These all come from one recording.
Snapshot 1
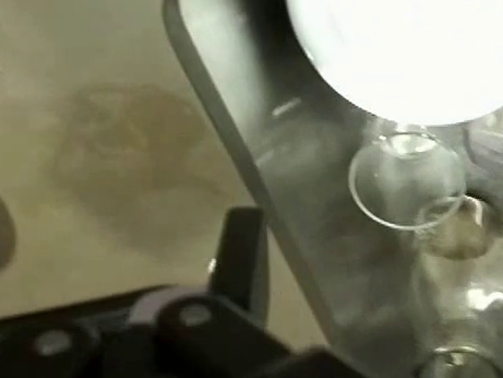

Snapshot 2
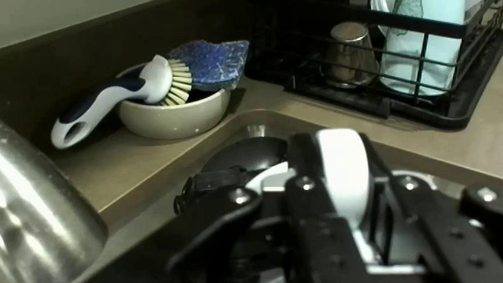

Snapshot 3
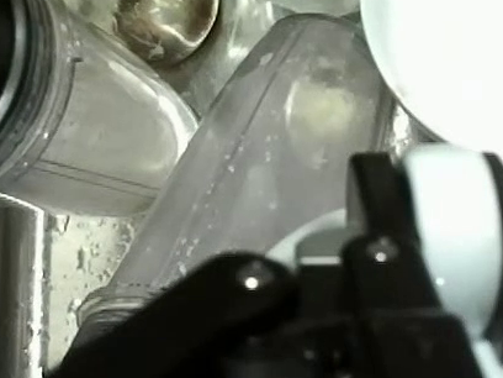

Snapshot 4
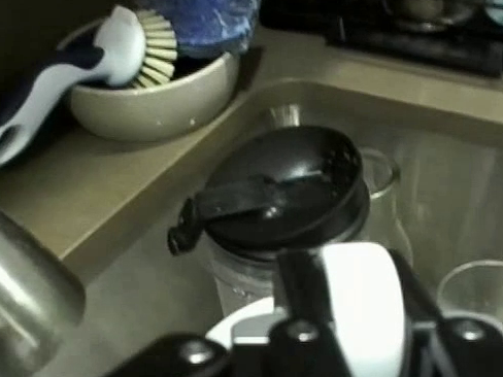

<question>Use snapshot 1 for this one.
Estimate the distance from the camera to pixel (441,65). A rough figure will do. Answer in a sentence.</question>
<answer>It's 46 cm away.</answer>
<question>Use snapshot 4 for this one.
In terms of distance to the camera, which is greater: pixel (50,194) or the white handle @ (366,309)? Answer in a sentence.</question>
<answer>My answer is pixel (50,194).</answer>
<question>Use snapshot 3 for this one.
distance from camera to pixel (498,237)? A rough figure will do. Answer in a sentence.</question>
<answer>It's about 14 cm away.</answer>
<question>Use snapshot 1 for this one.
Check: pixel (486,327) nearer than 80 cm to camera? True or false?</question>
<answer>True.</answer>
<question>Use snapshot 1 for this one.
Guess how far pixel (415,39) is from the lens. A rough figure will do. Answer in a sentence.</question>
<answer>I'd estimate 46 cm.</answer>
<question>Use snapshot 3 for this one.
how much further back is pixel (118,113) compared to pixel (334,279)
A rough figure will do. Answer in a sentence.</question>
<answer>It's 28 cm farther away.</answer>
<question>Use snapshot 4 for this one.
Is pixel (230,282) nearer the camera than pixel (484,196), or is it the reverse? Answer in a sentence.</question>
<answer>Pixel (230,282) is nearer the lens.</answer>
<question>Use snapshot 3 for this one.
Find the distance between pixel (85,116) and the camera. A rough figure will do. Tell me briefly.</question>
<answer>38 cm from the camera.</answer>
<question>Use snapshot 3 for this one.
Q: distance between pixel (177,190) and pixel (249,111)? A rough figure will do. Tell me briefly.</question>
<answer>Estimated: 5 cm.</answer>
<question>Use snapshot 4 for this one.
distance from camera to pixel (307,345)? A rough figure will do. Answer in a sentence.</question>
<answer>The depth is 12 cm.</answer>
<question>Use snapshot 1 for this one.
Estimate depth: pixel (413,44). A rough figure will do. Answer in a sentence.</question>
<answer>I'd estimate 46 cm.</answer>
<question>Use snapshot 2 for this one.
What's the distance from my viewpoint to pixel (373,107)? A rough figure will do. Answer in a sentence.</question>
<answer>I'd say 53 cm.</answer>
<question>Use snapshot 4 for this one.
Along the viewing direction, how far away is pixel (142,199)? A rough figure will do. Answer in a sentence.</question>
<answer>The camera is 47 cm from pixel (142,199).</answer>
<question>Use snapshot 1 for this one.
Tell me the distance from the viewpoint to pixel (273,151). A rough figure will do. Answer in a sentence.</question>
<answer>The depth is 44 cm.</answer>
